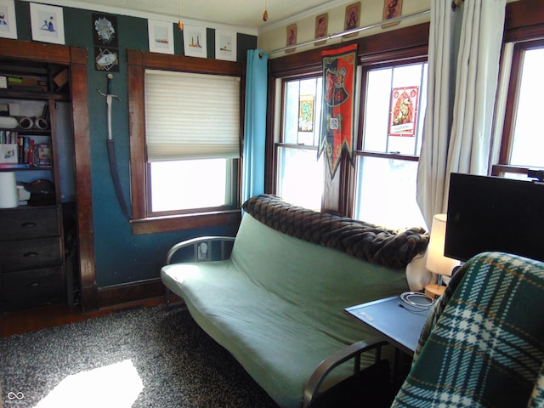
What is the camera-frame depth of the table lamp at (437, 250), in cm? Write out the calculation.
Edges: (443, 213), (435, 298)
Physical size parallel to the image plane ~ 39.3 cm
Apparent size = sqrt((443 - 435)**2 + (298 - 213)**2) = 85 px
Focal length ~ 400 px
Distance from the camera = focal length * physical size / apparent size = 400 * 39.3 / 85 = 184.9 cm
